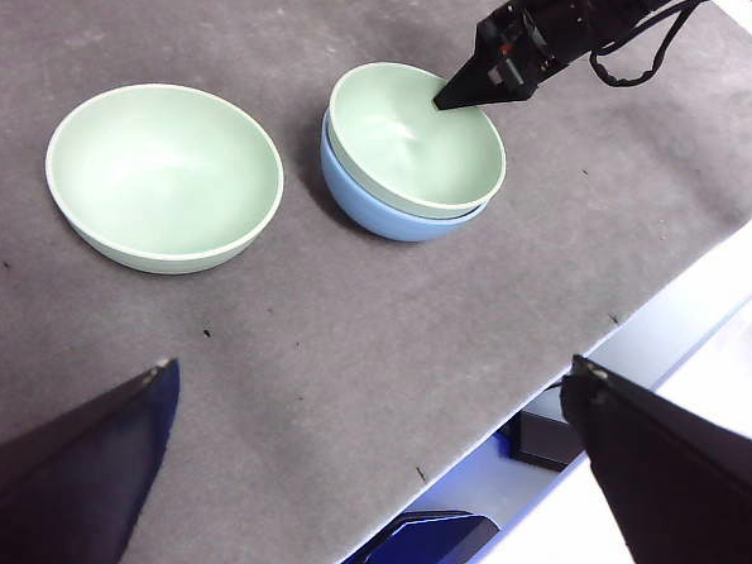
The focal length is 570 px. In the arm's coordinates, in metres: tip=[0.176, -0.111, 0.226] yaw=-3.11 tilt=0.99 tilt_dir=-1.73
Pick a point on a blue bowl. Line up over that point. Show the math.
Blue bowl: at (346, 192)
Spot straight below the gripper: (264, 540)
Error right in the picture ≈ 0.030 m
Error up in the picture ≈ 0.211 m
Picture right, in the arm's axes = (cos(yaw), sin(yaw)) = (cos(-3.11), sin(-3.11)) = (-1.000, -0.032)
Picture up, in the arm's axes = (-sin(yaw), cos(yaw)) = (0.032, -1.000)
Move = error right × picture right + error up × picture up = 0.030 × (-1.000, -0.032) + 0.211 × (0.032, -1.000) = (-0.023, -0.212) m
Goal = tip + move = (0.176, -0.111) + (-0.023, -0.212) = (0.153, -0.323) m
Distance to move = √((-0.023)² + (-0.212)²) = 0.213 m
Lined up before the move (within 0.02 m)? 0.213 ≥ 0.02, so no
